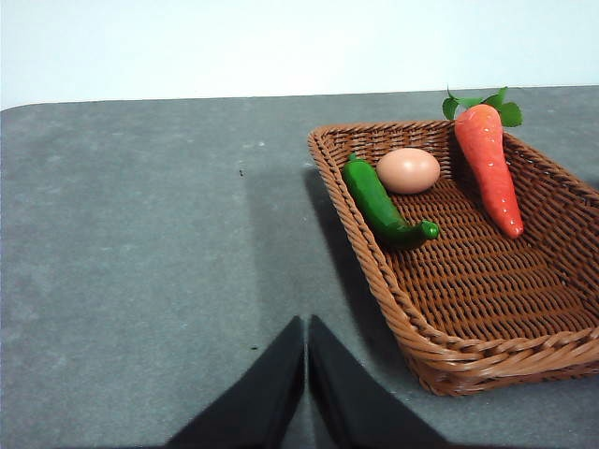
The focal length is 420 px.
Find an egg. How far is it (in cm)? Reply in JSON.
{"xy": [409, 170], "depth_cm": 38.7}
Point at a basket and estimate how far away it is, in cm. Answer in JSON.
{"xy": [487, 355], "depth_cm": 18.6}
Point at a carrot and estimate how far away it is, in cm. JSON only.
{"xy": [489, 164], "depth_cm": 37.5}
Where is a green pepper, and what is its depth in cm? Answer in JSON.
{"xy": [379, 202], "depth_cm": 34.5}
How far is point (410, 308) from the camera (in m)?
0.206
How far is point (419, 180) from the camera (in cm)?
38.9
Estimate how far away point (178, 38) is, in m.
0.637
